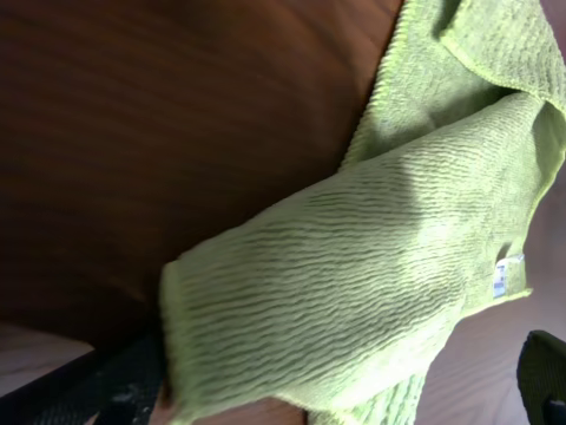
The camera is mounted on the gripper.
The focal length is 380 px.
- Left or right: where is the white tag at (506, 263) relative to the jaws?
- Right.
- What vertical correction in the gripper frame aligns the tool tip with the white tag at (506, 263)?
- Down: 8.8cm.
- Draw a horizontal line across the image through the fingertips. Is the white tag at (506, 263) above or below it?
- Above.
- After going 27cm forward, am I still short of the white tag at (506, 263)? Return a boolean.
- False
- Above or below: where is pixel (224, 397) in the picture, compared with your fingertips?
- Below.
